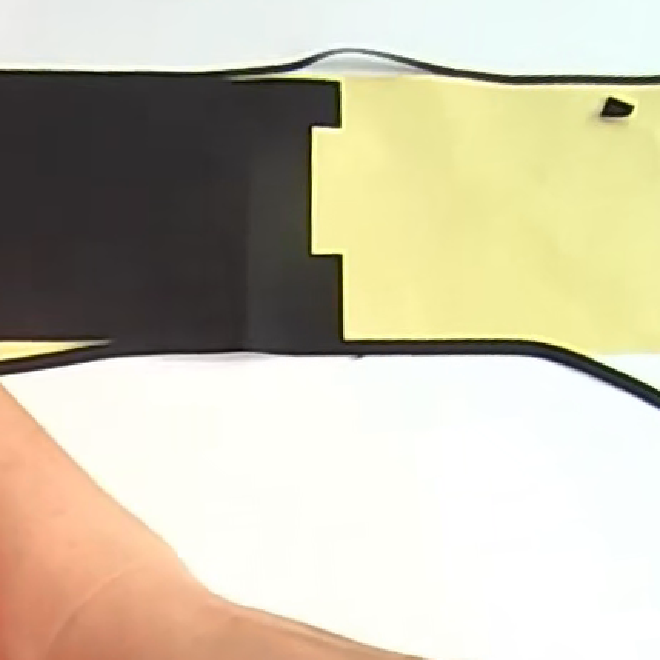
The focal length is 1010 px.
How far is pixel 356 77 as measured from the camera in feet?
1.199

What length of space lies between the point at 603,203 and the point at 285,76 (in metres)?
0.120

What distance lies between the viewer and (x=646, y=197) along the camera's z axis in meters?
0.341

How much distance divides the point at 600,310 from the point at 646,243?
3.1 cm

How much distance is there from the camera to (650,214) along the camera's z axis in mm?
338

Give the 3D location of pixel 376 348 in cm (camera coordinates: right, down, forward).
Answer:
(1.4, 0.6, 31.5)

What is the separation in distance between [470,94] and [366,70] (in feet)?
0.123

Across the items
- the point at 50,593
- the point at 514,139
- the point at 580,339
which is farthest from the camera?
the point at 514,139

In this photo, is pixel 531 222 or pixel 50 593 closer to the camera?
pixel 50 593

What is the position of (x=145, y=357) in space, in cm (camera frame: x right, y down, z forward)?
(-5.7, 0.9, 31.4)

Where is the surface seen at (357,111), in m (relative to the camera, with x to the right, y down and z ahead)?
(0.010, -0.076, 0.359)

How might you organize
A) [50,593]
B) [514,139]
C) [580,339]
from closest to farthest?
1. [50,593]
2. [580,339]
3. [514,139]

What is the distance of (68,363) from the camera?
0.313 m

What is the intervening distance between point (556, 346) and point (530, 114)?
0.301 feet

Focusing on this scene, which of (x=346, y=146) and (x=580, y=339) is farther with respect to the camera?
(x=346, y=146)

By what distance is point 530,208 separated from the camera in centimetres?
33.8

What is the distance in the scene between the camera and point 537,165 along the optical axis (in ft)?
1.135

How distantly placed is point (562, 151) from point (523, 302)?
6.2 cm

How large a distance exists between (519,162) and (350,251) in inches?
2.66

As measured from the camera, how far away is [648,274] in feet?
1.074

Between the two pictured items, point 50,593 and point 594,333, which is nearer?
point 50,593

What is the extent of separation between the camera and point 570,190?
34.2cm

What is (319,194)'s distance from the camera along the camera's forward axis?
13.31 inches
